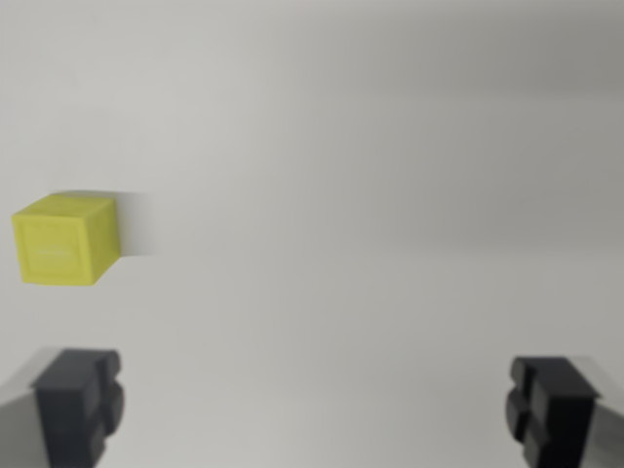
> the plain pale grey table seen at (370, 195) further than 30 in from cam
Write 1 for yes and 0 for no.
0
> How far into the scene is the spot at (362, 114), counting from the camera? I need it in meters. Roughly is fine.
around 0.38 m
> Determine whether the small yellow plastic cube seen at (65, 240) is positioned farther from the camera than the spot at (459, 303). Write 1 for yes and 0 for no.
0
